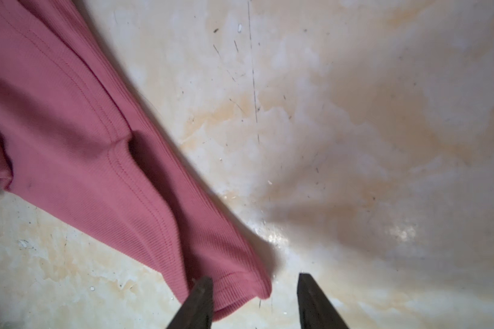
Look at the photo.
fingers to the pink cloth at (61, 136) forward along the gripper's pointing direction (millimetres): 98
left or right from the fingertips to the pink cloth: left
the pink cloth up/down offset (gripper frame) (millimetres; positive means down): -42
